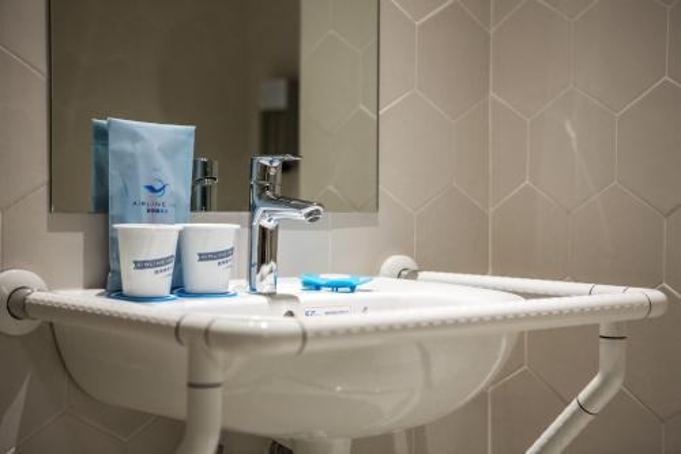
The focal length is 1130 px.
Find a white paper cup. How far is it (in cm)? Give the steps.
Position in the image: (147, 258)
Edges: (146, 296), (147, 224)
Span in the image = √((147 − 146)² + (296 − 224)²) = 72 px
Real span ≈ 8.3 cm
Depth = focal length × real span ÷ span in the image = 1130 × 8.3 ÷ 72 = 130.3 cm
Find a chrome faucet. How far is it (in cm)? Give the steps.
Position in the image: (270, 220)
Edges: (262, 292), (278, 156)
Span in the image = √((278 − 262)² + (292 − 156)²) = 137 px
Real span ≈ 17.5 cm
Depth = focal length × real span ÷ span in the image = 1130 × 17.5 ÷ 137 = 144.3 cm
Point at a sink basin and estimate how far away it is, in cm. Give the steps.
Position in the image: (305, 372)
Edges: (68, 360), (505, 356)
Span in the image = √((505 − 68)² + (360 − 356)²) = 437 px
Real span ≈ 46.7 cm
Depth = focal length × real span ÷ span in the image = 1130 × 46.7 ÷ 437 = 120.8 cm
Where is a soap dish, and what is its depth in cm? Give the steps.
Position in the image: (333, 282)
Edges: (301, 281), (368, 281)
Span in the image = 368 − 301 = 67 px
Real span ≈ 8.6 cm
Depth = focal length × real span ÷ span in the image = 1130 × 8.6 ÷ 67 = 145.0 cm
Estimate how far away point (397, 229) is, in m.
1.706
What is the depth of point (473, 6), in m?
1.789
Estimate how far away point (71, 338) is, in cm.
131.8
